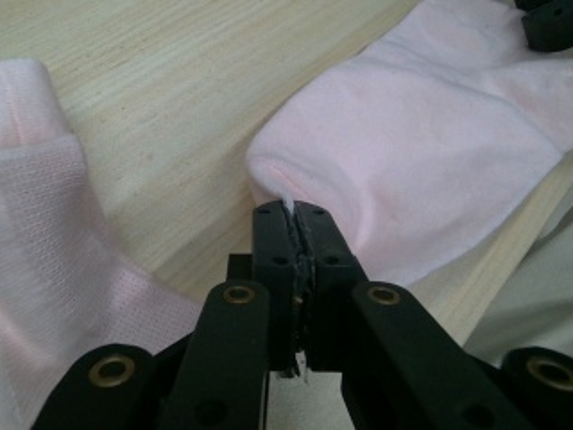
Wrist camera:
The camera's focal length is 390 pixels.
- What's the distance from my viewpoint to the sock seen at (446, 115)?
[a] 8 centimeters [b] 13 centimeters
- [b]
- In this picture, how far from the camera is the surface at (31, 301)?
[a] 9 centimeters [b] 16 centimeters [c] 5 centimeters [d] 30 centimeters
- [a]
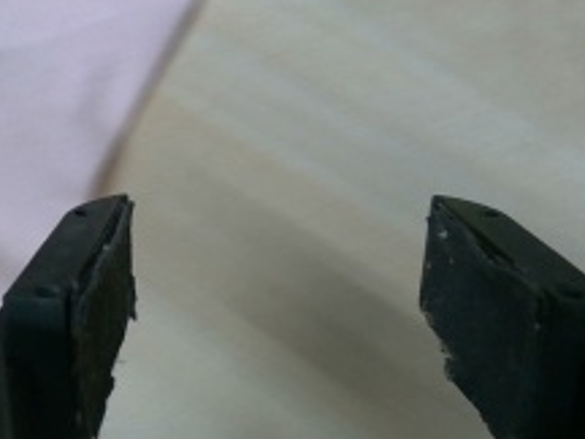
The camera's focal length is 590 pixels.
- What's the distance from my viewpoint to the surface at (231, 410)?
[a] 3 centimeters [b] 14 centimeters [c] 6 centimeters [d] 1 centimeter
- [b]
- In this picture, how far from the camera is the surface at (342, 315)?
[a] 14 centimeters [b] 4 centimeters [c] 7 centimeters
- [a]
